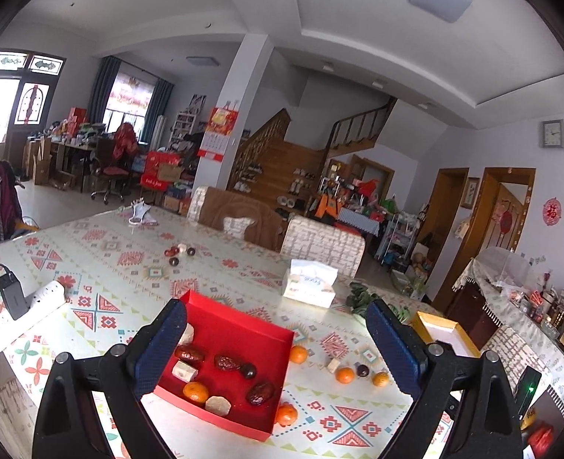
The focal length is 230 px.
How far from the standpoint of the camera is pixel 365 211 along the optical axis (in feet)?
10.071

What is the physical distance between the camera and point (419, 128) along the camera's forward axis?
3.676 m

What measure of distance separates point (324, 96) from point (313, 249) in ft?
17.023

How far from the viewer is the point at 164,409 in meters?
0.205

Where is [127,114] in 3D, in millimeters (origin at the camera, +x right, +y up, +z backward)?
(-4171, 3166, -4587)

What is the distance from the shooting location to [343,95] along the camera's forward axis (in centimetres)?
476.6

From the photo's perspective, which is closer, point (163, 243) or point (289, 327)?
point (289, 327)

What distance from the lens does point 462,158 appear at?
8.891ft

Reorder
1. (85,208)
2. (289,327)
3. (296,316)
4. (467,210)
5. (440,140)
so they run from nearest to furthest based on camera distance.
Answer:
(289,327), (296,316), (85,208), (467,210), (440,140)

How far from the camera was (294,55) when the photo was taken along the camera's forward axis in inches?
112.61

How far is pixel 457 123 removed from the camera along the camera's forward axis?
2.797m

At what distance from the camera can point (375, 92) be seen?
14.091 feet

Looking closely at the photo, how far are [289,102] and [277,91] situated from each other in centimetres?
44.1

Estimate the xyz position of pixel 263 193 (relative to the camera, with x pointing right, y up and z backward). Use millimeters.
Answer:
(-309, 611, -3860)

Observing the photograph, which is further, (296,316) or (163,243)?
(163,243)

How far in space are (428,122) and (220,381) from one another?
4.899m

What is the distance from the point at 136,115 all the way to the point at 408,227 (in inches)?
288.49
